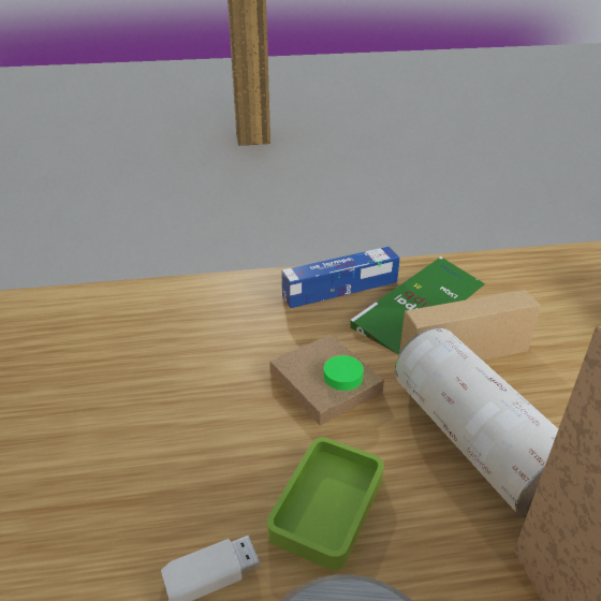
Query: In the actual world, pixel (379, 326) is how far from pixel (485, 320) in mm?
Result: 91 millimeters
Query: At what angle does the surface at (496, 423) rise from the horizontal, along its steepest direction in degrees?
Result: 33°
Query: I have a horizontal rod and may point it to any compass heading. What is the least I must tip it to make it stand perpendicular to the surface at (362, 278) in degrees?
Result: 0°
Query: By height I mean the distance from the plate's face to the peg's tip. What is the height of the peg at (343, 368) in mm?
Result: 8 millimeters
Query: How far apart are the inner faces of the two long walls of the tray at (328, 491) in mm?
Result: 43 millimeters
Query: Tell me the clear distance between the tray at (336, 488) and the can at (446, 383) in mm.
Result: 47 millimeters
